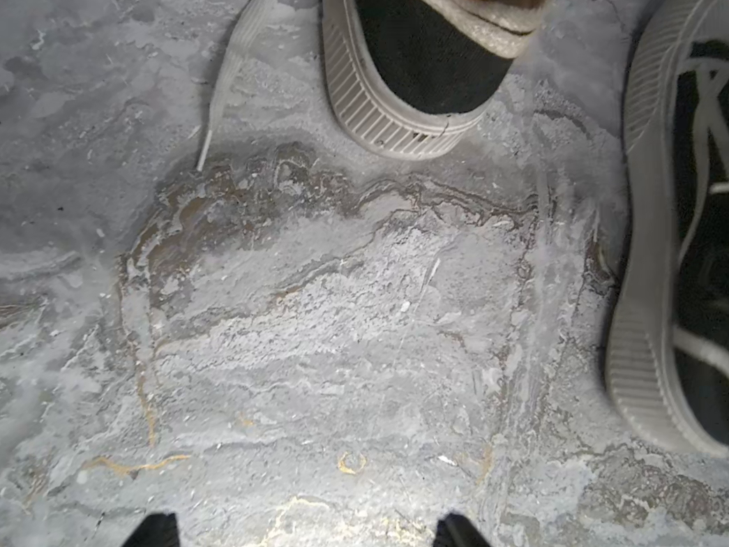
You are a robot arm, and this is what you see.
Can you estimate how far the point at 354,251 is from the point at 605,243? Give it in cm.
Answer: 15.6
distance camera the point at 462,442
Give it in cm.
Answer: 25.4
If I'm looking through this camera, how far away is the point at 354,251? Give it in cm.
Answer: 23.7
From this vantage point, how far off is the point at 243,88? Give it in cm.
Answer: 22.0
